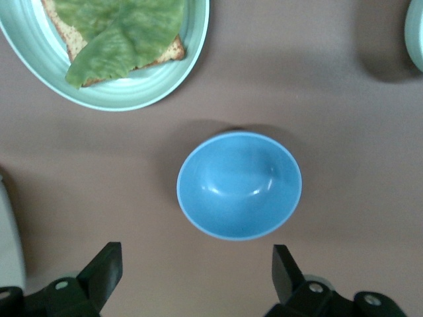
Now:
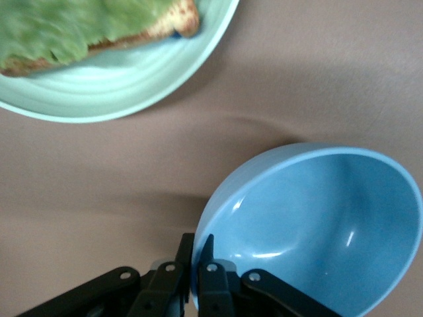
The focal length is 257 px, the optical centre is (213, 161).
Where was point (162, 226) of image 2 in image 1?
[170, 173]
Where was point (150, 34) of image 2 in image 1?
[158, 61]
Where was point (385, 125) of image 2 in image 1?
[301, 103]
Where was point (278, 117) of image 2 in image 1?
[235, 102]
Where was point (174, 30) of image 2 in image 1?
[170, 58]
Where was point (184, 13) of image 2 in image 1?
[175, 50]
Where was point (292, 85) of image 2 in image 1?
[242, 83]
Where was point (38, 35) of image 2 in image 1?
[103, 67]
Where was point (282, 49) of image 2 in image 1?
[234, 62]
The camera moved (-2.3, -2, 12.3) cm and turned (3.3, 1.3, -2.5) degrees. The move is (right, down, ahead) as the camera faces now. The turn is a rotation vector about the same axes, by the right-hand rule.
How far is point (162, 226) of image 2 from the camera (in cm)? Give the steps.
In image 1: (170, 173)
Lens distortion: small
Corrected for the turn = (170, 173) rotated by (-3.3, -1.3, 2.5) degrees = (163, 186)
Disparity in y = 186 − 226 = -40 px
Pixels from centre = 186 − 161 = 25 px
Depth = (focal length × move down − pixels from centre × move ahead) ÷ disparity = (257 × (-2) − 25 × 12.3) ÷ (-40) = (-514 − 307.5) ÷ (-40) = -821.5 ÷ (-40) = 20.5 cm
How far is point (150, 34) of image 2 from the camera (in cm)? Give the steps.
In image 1: (158, 61)
Lens distortion: small
Corrected for the turn = (158, 61) rotated by (-3.3, -1.3, 2.5) degrees = (157, 75)
Disparity in y = 75 − 34 = 41 px
Pixels from centre = 75 − 161 = -86 px
Depth = (focal length × move down − pixels from centre × move ahead) ÷ disparity = (257 × (-2) − (-86) × 12.3) ÷ 41 = (-514 − (-1057.8)) ÷ 41 = 543.8 ÷ 41 = 13.3 cm
